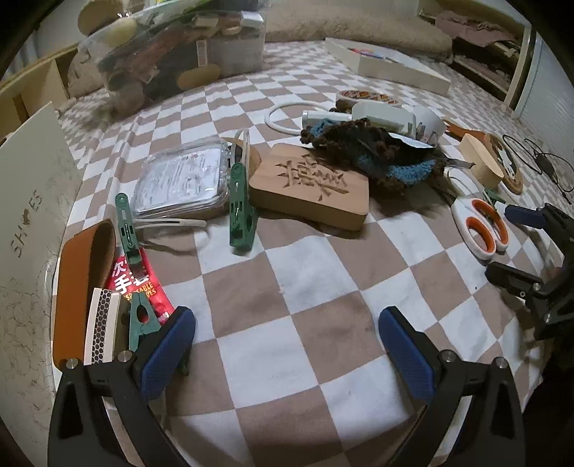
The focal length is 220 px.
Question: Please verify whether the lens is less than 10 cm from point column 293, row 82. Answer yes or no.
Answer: No.

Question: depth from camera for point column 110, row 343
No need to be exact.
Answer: 7 cm.

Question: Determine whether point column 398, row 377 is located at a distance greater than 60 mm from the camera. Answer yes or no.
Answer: Yes.

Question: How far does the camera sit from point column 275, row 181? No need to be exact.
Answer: 13 cm.

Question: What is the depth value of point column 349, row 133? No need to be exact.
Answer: 13 cm.

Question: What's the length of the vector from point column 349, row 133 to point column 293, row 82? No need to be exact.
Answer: 25 cm.

